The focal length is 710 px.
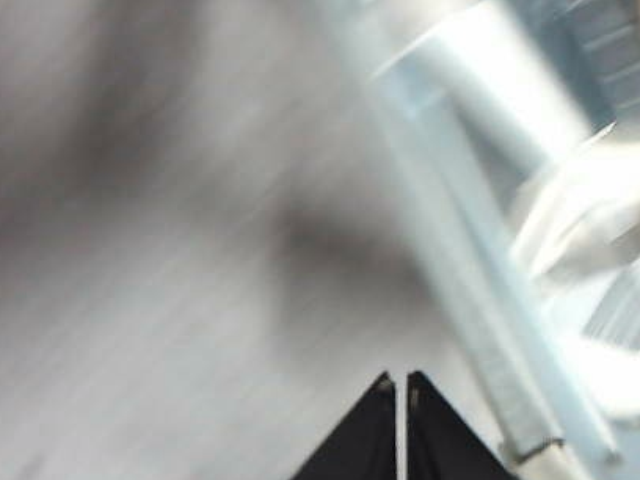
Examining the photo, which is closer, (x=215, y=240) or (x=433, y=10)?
(x=433, y=10)

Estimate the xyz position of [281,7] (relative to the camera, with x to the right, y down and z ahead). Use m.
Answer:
(-0.011, -0.069, 0.213)

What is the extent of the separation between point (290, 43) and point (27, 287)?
0.354 feet

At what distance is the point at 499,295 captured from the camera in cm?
16.2

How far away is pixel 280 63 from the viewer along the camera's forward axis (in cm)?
21.4

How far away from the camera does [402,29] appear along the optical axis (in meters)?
0.164

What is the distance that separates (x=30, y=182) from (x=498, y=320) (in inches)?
4.07

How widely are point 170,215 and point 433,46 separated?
0.086 m

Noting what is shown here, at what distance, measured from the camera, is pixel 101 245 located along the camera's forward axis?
165 millimetres

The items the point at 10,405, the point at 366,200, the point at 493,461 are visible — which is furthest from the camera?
the point at 366,200

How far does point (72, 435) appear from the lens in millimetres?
160

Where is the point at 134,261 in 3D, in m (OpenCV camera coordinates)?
(-0.043, 0.005, 0.172)

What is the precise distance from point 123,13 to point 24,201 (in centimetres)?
4.9

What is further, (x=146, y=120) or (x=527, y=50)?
(x=527, y=50)

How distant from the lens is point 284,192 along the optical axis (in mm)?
221

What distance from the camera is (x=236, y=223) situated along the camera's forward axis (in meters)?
0.202

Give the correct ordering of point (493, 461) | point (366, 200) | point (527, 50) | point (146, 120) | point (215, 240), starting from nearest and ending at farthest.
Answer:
point (493, 461) → point (146, 120) → point (215, 240) → point (527, 50) → point (366, 200)

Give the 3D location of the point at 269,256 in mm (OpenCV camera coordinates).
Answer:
(-15, 5, 215)

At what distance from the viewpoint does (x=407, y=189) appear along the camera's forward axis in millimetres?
161

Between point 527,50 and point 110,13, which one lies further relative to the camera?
point 527,50

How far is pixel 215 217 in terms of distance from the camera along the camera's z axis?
7.69 inches

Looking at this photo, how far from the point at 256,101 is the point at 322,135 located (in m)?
0.036

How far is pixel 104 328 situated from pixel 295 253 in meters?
0.074
